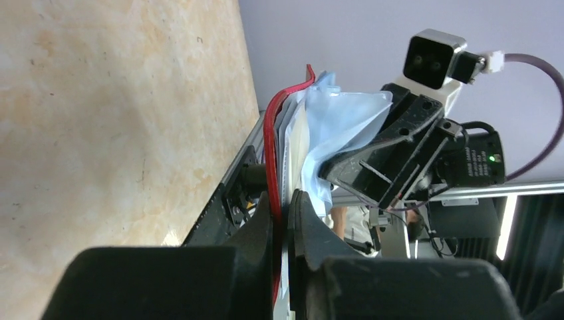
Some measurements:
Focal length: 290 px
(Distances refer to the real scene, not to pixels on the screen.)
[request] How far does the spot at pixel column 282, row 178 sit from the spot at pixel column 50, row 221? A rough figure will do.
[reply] Roughly 6 inches in a straight line.
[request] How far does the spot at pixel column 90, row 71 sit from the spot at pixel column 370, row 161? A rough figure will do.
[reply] Roughly 9 inches in a straight line.
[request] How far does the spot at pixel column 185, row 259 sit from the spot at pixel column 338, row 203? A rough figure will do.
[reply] Roughly 34 inches in a straight line.
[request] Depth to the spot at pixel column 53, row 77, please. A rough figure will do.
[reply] 7 inches.
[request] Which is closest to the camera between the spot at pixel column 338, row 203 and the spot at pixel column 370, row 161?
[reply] the spot at pixel column 370, row 161
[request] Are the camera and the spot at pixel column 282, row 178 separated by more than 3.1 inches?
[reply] Yes
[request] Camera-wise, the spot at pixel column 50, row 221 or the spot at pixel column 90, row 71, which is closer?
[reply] The spot at pixel column 50, row 221.
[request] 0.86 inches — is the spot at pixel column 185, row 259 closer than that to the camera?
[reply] No
